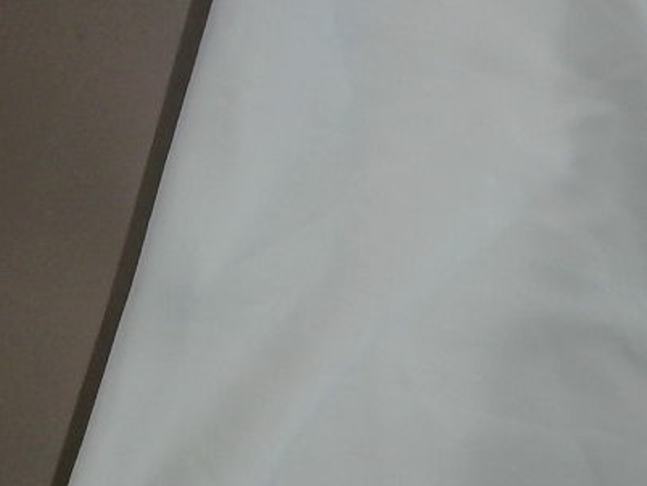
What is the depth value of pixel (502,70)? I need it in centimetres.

It's 31.2 centimetres away.

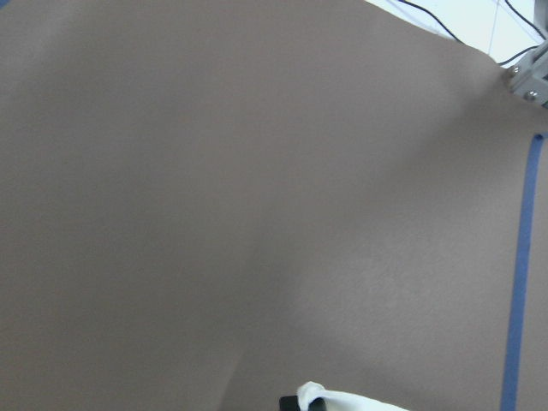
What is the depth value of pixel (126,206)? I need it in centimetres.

It's 22.6 centimetres away.

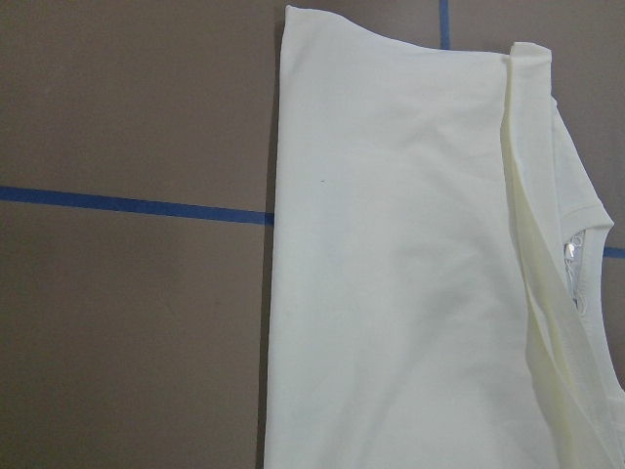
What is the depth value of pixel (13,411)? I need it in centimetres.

It's 28.5 centimetres away.

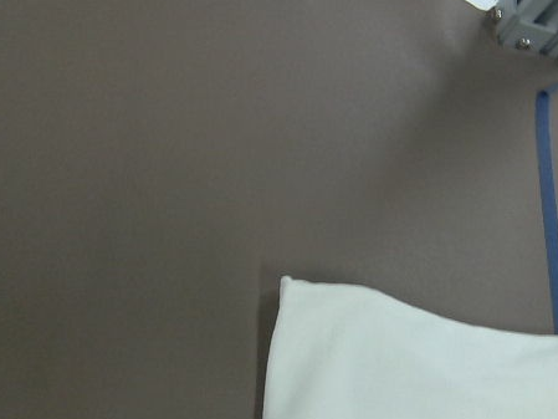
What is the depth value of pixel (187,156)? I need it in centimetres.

It's 29.6 centimetres away.

